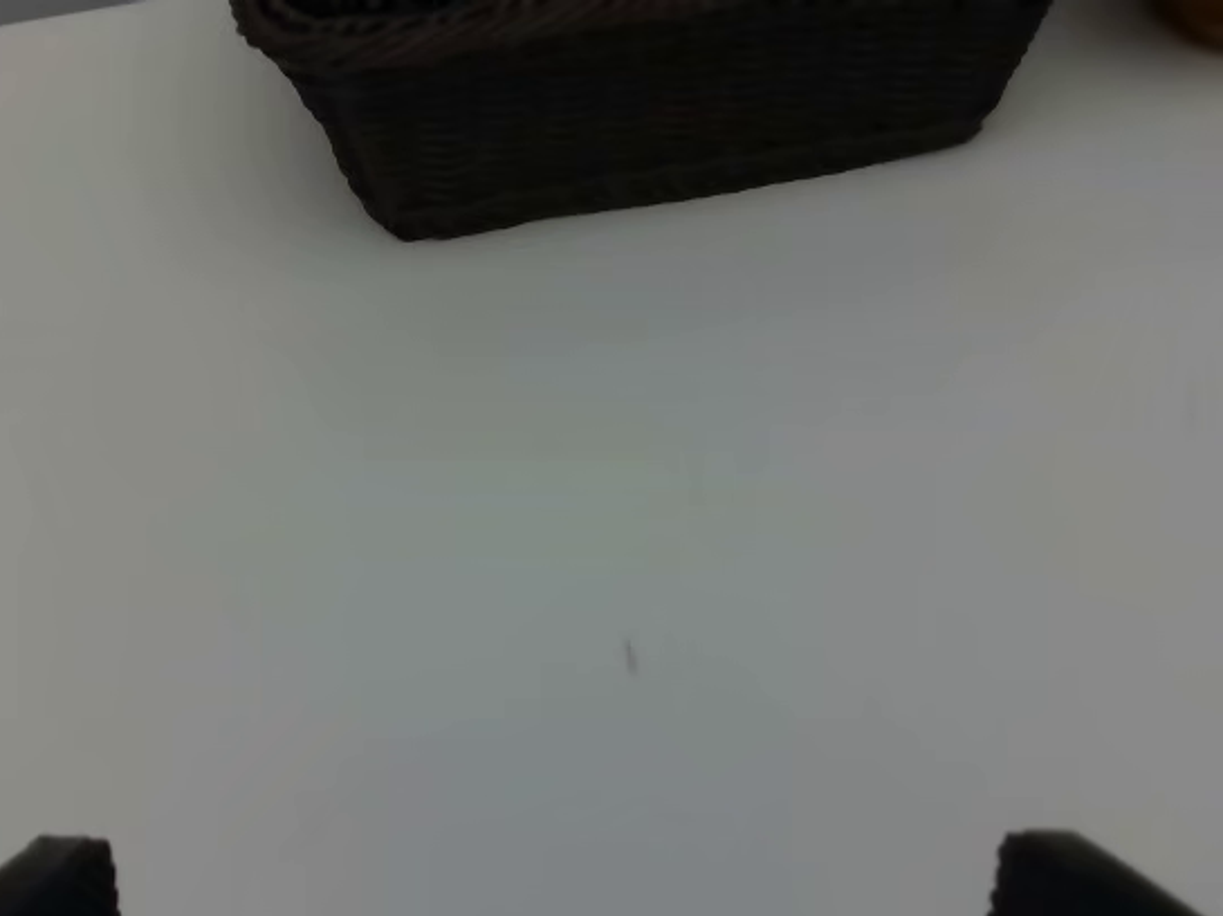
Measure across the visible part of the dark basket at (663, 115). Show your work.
Actual size ≈ 24.8 cm
Edges: (315, 120), (984, 120)
Apparent size = 984 - 315 = 669 px
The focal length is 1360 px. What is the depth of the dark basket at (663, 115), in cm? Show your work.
Distance from the camera = focal length * actual size / apparent size = 1360 * 24.8 / 669 = 50.4 cm
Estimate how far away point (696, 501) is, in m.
0.435
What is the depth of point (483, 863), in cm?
36.7
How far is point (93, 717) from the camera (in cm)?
39.7
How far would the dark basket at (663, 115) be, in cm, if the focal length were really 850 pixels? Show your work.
Distance from the camera = focal length * actual size / apparent size = 850 * 24.8 / 669 = 31.5 cm
